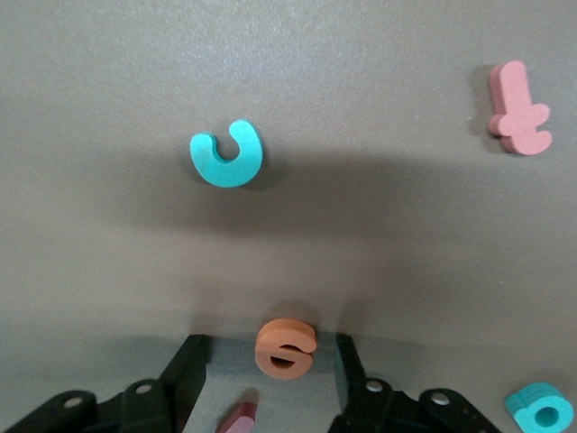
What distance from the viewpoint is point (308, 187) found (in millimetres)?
131

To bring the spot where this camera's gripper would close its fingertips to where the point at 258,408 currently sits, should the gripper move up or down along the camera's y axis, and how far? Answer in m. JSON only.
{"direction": "down", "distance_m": 0.025}

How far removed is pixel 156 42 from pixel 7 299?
0.119m

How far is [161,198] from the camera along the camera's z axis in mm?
131

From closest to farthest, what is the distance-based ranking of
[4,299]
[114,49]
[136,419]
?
[136,419], [114,49], [4,299]

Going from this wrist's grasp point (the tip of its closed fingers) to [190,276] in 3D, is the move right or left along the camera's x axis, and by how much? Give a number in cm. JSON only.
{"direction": "left", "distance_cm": 3.0}

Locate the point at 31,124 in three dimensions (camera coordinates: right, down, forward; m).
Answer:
(-0.092, -0.034, 0.123)

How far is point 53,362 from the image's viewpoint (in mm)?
152

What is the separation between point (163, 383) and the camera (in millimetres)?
117

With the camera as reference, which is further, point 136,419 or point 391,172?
point 391,172

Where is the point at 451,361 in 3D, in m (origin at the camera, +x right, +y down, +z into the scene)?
(0.072, 0.063, 0.156)

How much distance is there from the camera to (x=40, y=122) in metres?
0.122

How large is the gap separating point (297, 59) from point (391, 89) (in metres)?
0.035

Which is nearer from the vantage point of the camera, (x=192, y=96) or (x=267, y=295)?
(x=192, y=96)

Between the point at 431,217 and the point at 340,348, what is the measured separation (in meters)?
0.064

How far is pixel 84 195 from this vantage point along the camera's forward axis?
13.0 cm

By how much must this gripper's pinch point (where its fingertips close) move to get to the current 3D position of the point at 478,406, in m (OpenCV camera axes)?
(0.099, 0.026, 0.000)

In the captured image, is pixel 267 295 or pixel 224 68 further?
pixel 267 295

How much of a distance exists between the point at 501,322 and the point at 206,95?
0.153 meters

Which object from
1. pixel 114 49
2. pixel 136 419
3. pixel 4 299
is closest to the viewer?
pixel 136 419

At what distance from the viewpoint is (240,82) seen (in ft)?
0.394

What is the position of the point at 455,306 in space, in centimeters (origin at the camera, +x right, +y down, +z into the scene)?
(7.0, 3.6, 14.8)

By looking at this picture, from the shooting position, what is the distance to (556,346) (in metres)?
0.155

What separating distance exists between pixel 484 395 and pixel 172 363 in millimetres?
142

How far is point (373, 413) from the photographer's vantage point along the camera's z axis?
0.097m

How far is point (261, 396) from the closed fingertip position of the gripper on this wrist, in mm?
20

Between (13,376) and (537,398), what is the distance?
0.234 metres
